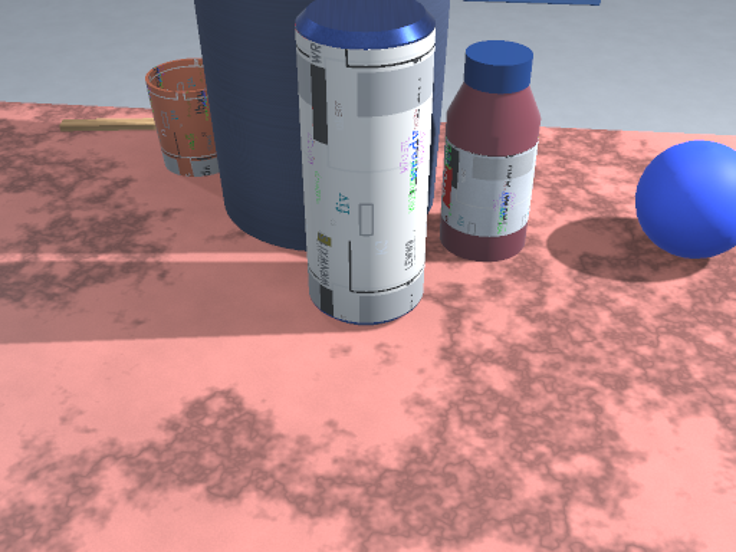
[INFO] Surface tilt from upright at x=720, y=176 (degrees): 53 degrees
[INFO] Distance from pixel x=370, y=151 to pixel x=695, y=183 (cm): 16 cm
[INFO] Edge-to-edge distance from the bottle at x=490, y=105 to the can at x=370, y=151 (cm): 3 cm
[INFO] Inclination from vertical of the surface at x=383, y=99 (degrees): 0 degrees
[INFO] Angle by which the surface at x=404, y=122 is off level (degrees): 90 degrees
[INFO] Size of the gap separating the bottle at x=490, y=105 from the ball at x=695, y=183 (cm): 5 cm
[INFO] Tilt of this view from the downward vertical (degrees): 54 degrees
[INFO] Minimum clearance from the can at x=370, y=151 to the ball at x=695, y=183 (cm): 11 cm
